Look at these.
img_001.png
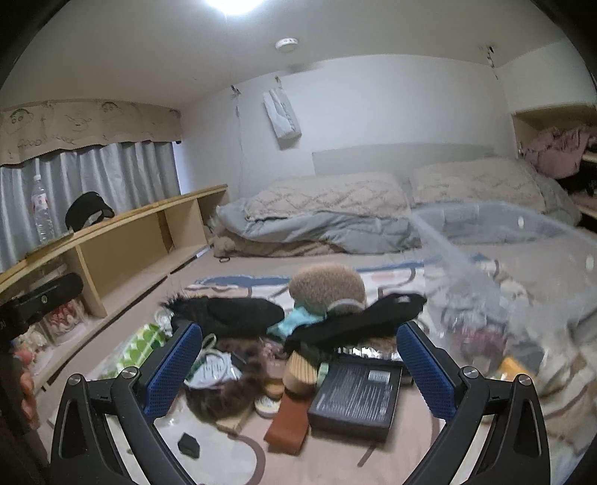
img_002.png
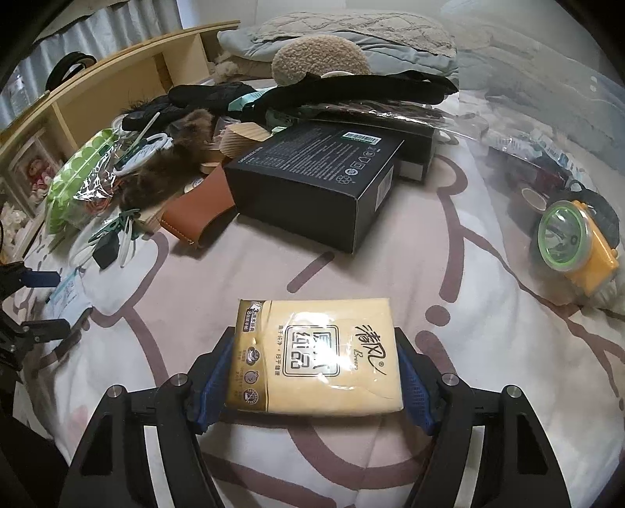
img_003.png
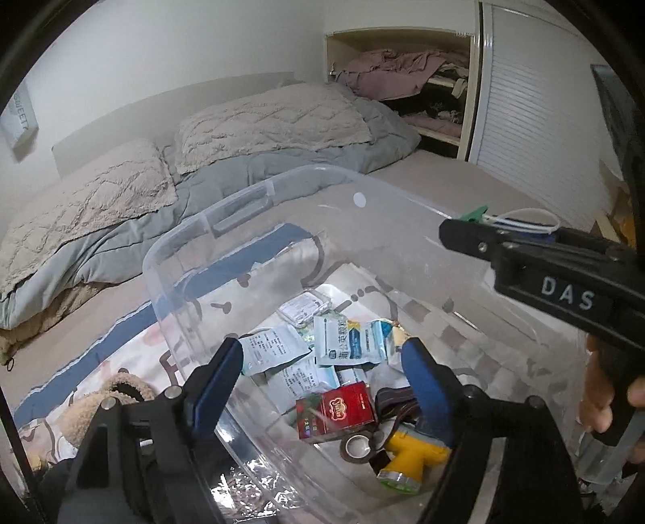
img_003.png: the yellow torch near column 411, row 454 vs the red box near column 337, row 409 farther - The red box.
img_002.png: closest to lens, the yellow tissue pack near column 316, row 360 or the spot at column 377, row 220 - The yellow tissue pack near column 316, row 360.
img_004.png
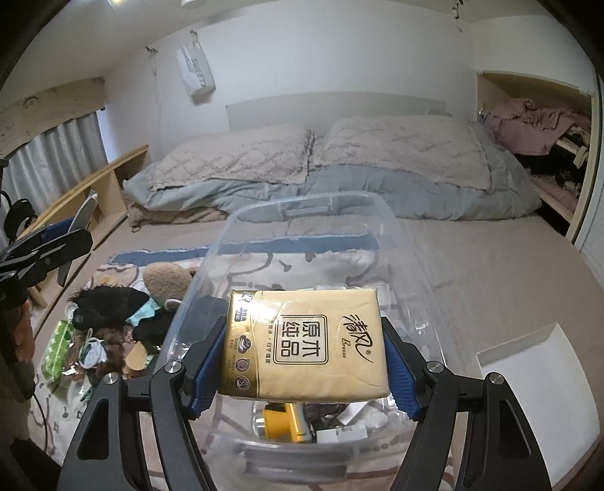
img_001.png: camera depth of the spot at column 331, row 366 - 29.6 cm.
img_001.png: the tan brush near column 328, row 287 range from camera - 41.0 cm.
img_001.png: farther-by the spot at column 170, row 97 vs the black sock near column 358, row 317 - 63.8 cm.
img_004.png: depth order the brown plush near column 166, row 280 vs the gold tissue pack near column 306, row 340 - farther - The brown plush.
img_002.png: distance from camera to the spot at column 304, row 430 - 9.0 cm.
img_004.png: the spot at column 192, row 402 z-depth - 6.0 cm.
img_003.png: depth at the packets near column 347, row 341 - 31.2 cm.
